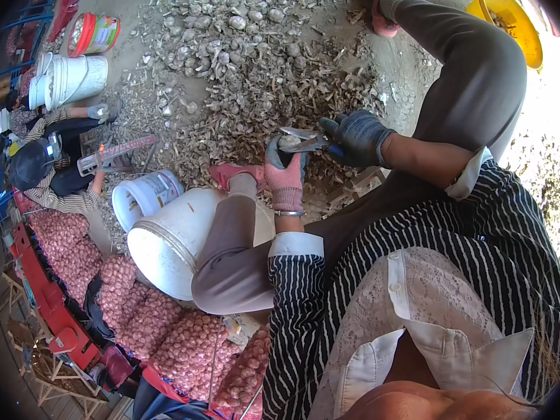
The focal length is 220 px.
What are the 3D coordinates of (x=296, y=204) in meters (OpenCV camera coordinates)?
(0.030, -0.011, 0.394)

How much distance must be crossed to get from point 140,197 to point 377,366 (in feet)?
2.684

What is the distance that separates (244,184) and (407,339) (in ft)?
1.982

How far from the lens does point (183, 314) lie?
135.7 cm

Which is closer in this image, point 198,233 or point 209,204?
point 198,233

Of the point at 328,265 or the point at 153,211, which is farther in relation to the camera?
the point at 153,211

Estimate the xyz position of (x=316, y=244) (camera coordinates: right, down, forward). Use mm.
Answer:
(70, 66, 409)

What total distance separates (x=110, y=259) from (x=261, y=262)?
147.6cm

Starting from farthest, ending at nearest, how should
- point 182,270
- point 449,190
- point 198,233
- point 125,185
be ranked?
1. point 182,270
2. point 125,185
3. point 198,233
4. point 449,190

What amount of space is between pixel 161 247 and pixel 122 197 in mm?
284

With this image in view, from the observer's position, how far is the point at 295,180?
38.9cm

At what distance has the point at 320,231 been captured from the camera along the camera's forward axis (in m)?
0.517

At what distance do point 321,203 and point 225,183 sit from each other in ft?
1.094

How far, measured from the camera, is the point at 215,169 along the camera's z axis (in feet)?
2.422

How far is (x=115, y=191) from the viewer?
69.4cm

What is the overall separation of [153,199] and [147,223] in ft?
0.667

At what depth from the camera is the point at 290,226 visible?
39.9cm

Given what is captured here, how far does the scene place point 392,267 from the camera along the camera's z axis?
24.3 cm

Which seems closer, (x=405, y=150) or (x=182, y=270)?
(x=405, y=150)

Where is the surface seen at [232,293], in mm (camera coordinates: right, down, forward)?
(-106, 187, 447)

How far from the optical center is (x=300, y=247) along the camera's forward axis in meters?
0.388

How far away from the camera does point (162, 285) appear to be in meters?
0.668

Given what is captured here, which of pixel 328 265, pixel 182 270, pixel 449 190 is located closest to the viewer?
pixel 449 190
